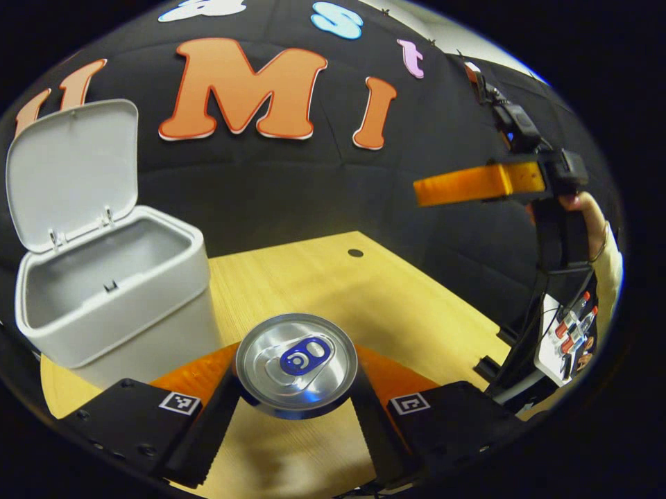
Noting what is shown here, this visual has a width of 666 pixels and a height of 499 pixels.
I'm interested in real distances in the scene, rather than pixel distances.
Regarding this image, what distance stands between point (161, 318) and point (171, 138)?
41.7 cm

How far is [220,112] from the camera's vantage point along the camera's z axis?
348 millimetres

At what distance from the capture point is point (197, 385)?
69mm

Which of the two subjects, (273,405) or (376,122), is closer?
(273,405)

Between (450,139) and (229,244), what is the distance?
0.96 metres

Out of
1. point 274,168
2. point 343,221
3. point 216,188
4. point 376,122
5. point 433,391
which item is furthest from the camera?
point 343,221

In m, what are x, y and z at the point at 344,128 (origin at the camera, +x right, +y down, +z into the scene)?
(0.052, -0.410, 0.580)

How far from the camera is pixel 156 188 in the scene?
0.37m

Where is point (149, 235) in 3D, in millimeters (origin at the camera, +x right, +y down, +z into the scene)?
(-283, -30, 261)

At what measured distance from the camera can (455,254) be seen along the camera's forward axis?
3.254ft

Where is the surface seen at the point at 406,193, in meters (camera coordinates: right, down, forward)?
(0.349, -0.292, 0.975)

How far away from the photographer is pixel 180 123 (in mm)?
304

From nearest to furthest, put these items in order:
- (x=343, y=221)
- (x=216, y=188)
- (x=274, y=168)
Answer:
(x=216, y=188)
(x=274, y=168)
(x=343, y=221)

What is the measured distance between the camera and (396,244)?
114.3 centimetres

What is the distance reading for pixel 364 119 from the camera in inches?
23.38

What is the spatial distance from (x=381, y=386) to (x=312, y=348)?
44mm

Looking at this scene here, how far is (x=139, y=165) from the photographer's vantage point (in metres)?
0.30

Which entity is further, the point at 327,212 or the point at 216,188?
the point at 327,212

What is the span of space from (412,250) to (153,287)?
3.693 ft

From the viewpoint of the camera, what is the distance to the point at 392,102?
1.977 ft

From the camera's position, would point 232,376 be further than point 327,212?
No

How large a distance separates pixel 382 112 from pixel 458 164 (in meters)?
0.40

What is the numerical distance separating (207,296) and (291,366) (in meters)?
0.15
